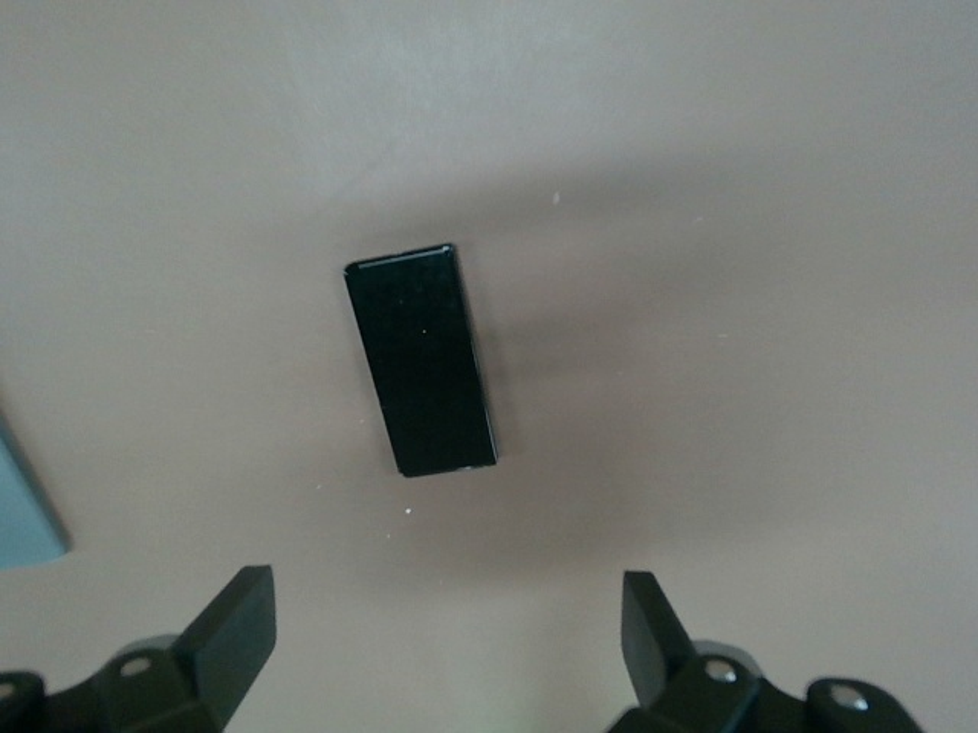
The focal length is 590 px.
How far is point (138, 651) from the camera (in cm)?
10.9
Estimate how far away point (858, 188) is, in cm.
36.1
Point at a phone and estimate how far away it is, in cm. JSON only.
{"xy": [405, 297], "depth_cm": 37.9}
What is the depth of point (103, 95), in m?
0.342
